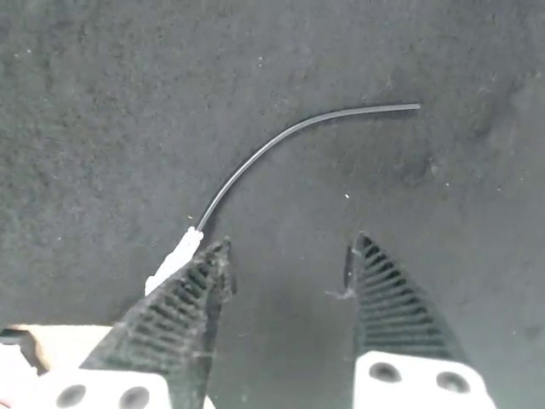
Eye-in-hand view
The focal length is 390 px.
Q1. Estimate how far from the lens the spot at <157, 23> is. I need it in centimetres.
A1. The distance between the lens and the spot at <157, 23> is 16.0 centimeters.

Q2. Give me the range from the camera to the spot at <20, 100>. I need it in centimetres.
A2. Measured from the camera, the spot at <20, 100> is 16.1 centimeters away.

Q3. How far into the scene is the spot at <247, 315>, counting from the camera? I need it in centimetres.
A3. The depth of the spot at <247, 315> is 20.7 centimeters.

